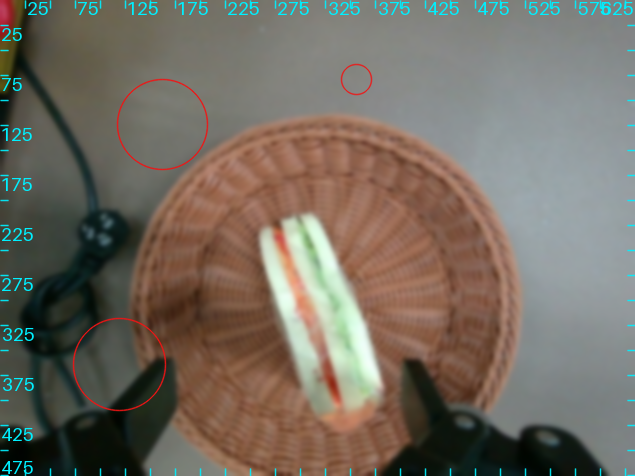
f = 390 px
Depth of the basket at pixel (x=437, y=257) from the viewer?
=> 322 millimeters.
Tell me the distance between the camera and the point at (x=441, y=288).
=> 324 millimeters.
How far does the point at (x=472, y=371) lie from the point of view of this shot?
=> 303 millimeters.
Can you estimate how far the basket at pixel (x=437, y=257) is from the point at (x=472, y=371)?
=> 94 millimeters.
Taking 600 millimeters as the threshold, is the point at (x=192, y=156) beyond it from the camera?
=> No.
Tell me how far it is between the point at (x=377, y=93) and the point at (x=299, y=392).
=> 265 millimeters.
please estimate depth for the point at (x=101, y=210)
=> 316 millimeters.
